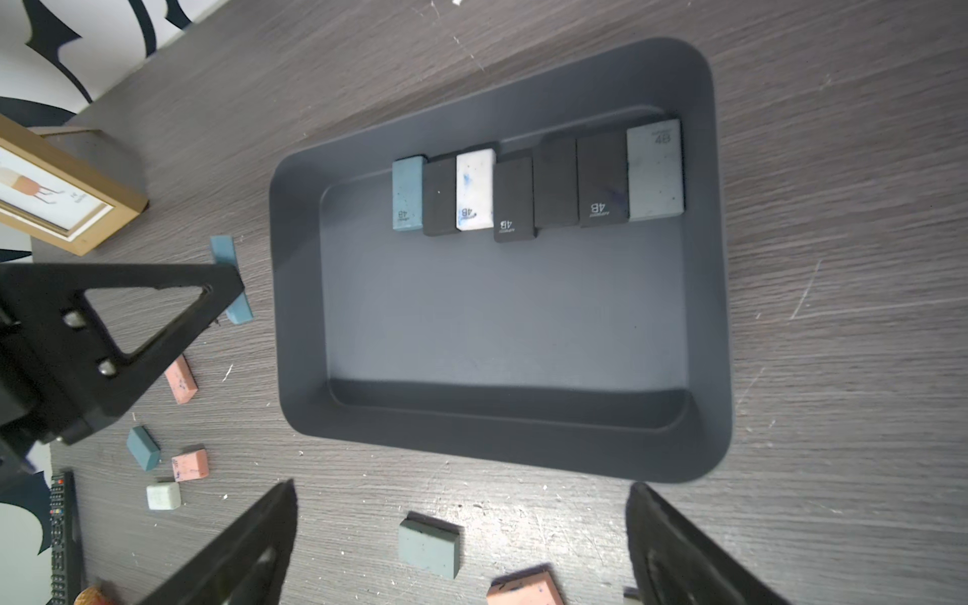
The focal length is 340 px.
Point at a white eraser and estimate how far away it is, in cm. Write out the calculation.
Pixel: (475, 165)
Edge pixels: (456, 189), (492, 190)
Span in pixels = sqrt((492 - 456)^2 + (190 - 189)^2) = 36 px
Real span: about 2.4 cm
Depth = focal length * real span / span in pixels = 340 * 2.4 / 36 = 22.7 cm
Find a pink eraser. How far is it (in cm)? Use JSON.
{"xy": [189, 465], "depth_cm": 34.9}
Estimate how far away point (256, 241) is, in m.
0.321
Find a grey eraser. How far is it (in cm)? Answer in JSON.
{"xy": [428, 545], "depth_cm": 23.7}
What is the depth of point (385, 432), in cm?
22.7
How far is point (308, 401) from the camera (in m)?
0.260
